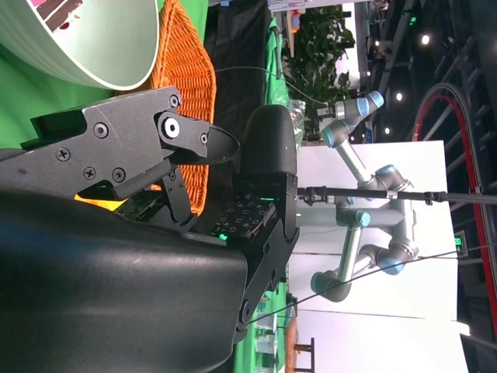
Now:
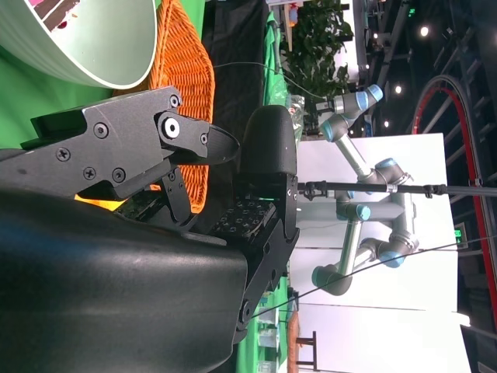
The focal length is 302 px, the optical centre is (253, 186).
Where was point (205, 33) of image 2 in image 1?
[207, 38]
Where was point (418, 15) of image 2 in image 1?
[420, 23]
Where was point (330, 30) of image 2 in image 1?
[332, 37]
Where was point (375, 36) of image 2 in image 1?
[376, 43]
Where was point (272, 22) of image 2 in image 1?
[274, 28]
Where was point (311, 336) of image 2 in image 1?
[309, 342]
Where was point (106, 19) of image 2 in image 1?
[109, 20]
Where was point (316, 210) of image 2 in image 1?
[316, 215]
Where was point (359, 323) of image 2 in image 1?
[357, 330]
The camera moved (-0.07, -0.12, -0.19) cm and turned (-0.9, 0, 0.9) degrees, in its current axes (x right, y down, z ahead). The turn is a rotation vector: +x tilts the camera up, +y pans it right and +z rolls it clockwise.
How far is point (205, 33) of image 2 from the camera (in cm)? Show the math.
Same point in image 1: (207, 38)
Lens distortion: small
Without the rotation = (207, 38) rotated by (0.9, 0, -0.9) degrees = (204, 33)
Disparity in x = 204 - 205 = -1 px, too small to triangulate
Depth by eye ≈ 111.1 cm
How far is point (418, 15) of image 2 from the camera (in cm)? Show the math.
Same point in image 1: (420, 23)
Lens distortion: small
Without the rotation = (420, 23) rotated by (0.9, 0, -0.9) degrees = (419, 14)
Disparity in x = 419 - 418 = 1 px, too small to triangulate
Depth by eye ≈ 442.4 cm
